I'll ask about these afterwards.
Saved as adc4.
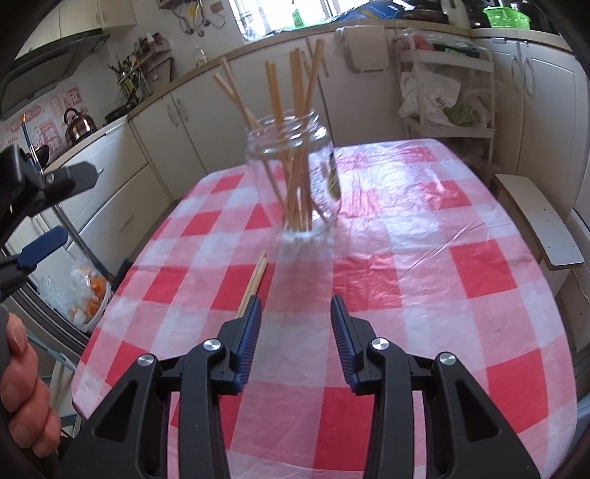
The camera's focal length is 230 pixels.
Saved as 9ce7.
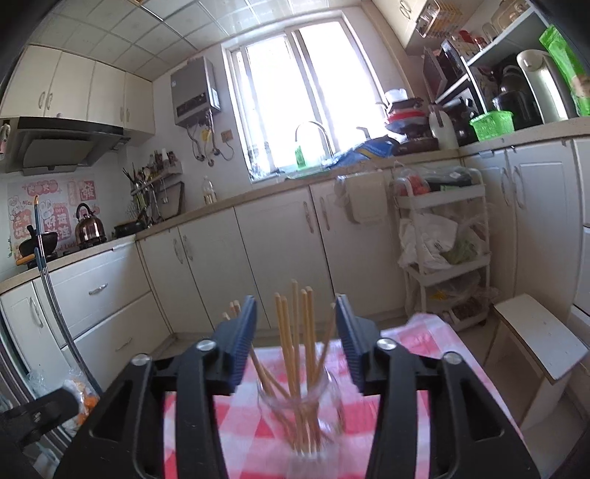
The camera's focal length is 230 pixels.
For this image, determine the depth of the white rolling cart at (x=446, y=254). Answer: About 0.69 m from the camera.
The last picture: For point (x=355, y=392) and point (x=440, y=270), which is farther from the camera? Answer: point (x=440, y=270)
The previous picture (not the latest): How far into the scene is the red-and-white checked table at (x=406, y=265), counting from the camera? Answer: It's roughly 0.18 m from the lens.
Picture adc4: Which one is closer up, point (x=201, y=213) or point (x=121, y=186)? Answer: That would be point (x=201, y=213).
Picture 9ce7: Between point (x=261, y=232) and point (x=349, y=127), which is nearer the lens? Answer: Should be point (x=261, y=232).
